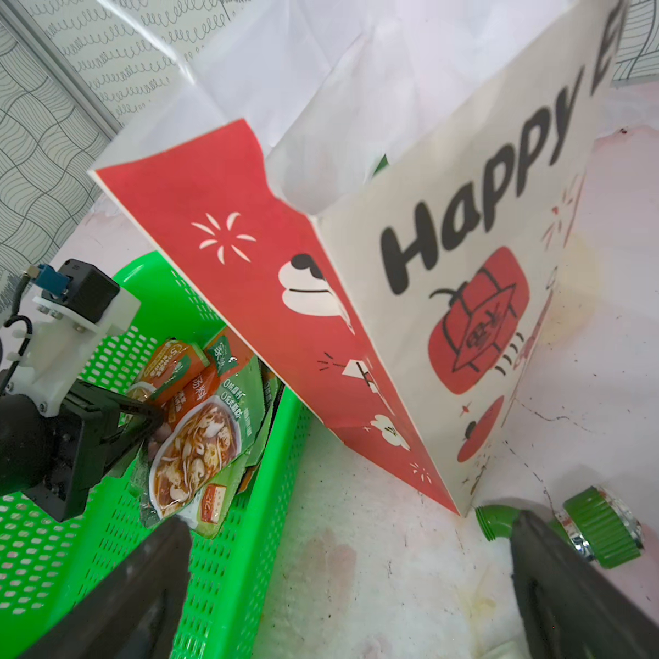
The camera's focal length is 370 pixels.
Prompt: In standard image coordinates, is the x value of the packet at (179, 360) less than half the image width?
Response: yes

Prompt: Suppose a robot must pull the packet at (179, 360), not push it, so it ends up further off-centre in the image. Which side of the packet at (179, 360) should the gripper hold, left or right?
Response: left

